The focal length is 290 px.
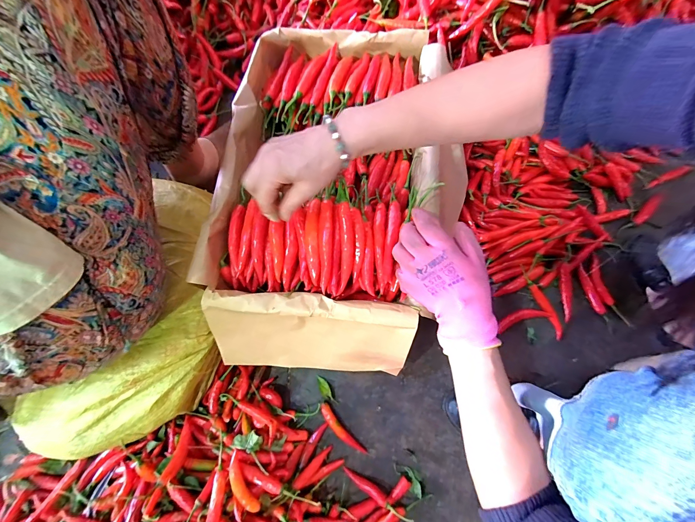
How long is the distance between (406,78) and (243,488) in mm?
705

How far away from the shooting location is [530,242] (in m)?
0.583

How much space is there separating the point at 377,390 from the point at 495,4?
0.736 metres

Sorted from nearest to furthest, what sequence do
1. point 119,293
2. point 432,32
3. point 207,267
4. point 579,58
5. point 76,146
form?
1. point 579,58
2. point 76,146
3. point 119,293
4. point 207,267
5. point 432,32

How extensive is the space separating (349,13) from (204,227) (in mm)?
562

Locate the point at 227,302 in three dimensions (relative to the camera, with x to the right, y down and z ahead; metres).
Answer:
(-0.158, 0.055, 0.388)

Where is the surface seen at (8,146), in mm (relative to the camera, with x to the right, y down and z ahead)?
(-282, -95, 244)

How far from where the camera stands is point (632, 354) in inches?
22.39

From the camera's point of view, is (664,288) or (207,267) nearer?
(207,267)

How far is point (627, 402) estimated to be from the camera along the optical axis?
0.199 meters

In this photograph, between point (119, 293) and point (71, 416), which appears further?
point (71, 416)

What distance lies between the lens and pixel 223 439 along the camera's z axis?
0.503 meters

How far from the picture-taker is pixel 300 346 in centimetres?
46.3

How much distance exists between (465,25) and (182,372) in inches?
31.02

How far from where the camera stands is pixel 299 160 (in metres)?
0.285

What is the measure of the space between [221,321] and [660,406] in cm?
44.4

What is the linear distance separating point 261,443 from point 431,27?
33.19 inches

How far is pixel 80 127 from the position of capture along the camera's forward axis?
0.259 metres

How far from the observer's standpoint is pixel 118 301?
0.335 metres

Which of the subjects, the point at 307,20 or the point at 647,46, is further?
the point at 307,20

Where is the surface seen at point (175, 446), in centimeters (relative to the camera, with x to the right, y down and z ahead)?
(-29.6, 31.9, 50.6)

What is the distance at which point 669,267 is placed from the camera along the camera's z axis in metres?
0.492

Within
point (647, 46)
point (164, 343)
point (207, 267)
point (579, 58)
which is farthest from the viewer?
point (164, 343)
